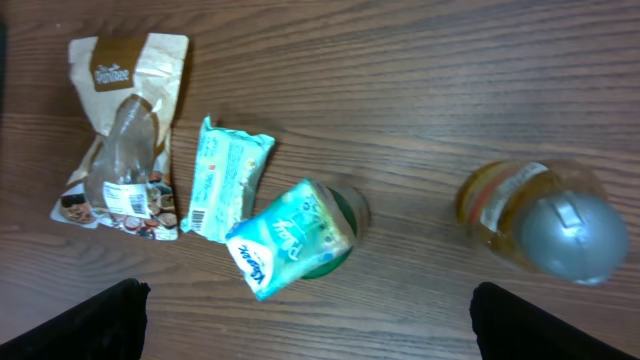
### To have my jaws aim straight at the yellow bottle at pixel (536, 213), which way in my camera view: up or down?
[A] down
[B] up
B

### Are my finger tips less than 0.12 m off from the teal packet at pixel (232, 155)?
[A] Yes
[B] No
B

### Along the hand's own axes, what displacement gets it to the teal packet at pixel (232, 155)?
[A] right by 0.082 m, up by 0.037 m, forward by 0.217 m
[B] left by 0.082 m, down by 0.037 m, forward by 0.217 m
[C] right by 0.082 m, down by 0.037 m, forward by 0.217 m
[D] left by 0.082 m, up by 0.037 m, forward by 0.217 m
B

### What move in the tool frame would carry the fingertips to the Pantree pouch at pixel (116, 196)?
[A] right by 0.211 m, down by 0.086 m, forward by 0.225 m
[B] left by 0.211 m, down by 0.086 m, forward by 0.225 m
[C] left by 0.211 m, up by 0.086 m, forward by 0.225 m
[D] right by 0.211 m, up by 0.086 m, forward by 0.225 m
B

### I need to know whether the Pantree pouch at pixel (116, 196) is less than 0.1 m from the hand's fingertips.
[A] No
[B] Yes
A

